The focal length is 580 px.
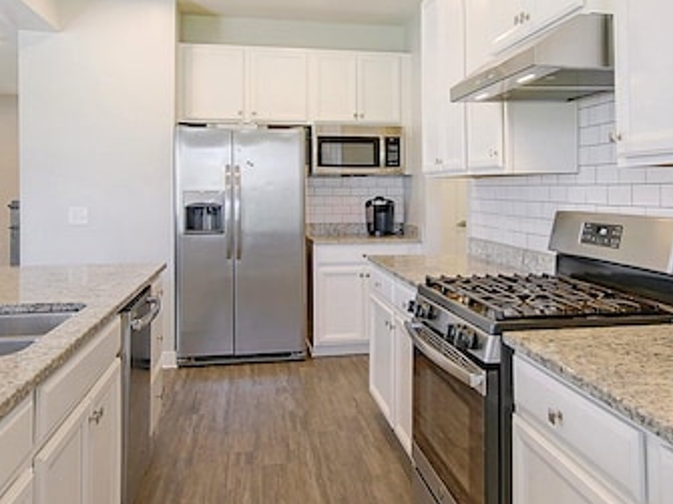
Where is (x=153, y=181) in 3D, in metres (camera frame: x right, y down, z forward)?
(-1.31, -0.52, 4.27)

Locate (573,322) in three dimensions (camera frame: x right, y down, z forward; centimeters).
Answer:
(64, 19, 158)

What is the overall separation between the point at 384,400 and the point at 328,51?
9.36 ft

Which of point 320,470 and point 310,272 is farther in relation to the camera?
point 310,272

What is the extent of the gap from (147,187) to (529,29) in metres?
3.16

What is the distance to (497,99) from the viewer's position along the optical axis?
2314mm

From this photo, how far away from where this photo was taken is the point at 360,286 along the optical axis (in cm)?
442

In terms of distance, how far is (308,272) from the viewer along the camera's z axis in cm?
456

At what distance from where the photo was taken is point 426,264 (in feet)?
9.51

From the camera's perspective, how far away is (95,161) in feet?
13.8

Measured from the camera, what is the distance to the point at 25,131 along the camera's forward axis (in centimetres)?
412

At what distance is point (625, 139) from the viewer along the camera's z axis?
1.51 m

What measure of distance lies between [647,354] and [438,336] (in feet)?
2.22

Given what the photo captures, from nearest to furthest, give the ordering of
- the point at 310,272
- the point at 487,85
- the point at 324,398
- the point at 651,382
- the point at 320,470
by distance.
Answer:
the point at 651,382 < the point at 487,85 < the point at 320,470 < the point at 324,398 < the point at 310,272

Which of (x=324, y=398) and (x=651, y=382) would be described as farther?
(x=324, y=398)

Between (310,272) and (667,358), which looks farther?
(310,272)

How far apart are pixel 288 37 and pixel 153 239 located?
1.99 metres

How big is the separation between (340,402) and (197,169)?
6.22ft

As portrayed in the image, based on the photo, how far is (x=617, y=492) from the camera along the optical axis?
1133mm

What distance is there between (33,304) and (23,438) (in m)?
0.87

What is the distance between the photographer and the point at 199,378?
414 centimetres

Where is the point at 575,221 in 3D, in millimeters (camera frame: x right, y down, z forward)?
(906, -118, 2160)

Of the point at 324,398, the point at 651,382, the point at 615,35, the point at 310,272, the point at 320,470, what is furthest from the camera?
the point at 310,272
